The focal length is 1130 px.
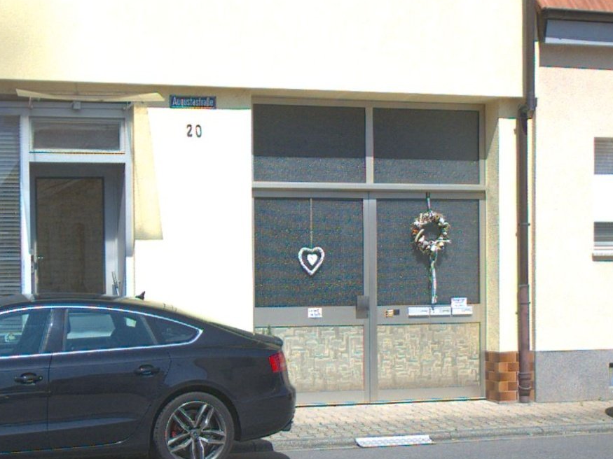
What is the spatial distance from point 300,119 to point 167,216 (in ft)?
6.19

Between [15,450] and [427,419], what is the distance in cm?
499

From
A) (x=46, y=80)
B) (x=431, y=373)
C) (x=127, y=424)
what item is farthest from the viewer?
(x=431, y=373)

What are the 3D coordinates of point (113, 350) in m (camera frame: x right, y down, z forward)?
(-1.50, 0.90, 8.69)

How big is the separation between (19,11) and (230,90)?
2.31 m

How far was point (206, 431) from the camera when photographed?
28.9 feet

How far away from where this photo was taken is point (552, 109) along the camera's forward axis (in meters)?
13.2

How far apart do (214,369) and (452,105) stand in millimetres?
5491

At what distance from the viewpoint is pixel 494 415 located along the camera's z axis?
12279 millimetres

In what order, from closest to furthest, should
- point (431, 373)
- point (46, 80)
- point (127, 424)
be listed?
point (127, 424) < point (46, 80) < point (431, 373)

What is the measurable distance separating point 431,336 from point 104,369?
5.38 metres

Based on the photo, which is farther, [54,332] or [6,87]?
[6,87]

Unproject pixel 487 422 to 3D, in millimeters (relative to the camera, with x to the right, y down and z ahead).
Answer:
(1854, 1898, 11737)

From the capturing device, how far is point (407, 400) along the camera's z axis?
12888mm

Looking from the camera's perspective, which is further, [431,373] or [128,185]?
[431,373]

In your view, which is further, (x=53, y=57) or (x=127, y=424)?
(x=53, y=57)

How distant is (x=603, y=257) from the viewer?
527 inches

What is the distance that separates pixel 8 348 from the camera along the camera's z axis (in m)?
9.88

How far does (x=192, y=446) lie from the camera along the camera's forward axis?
8.81m

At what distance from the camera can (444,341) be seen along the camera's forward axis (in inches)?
517

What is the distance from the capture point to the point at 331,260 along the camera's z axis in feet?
41.7

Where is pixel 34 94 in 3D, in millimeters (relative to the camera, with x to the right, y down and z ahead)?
(-2737, -1306, 11292)

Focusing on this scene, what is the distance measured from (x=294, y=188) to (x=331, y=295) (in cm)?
121
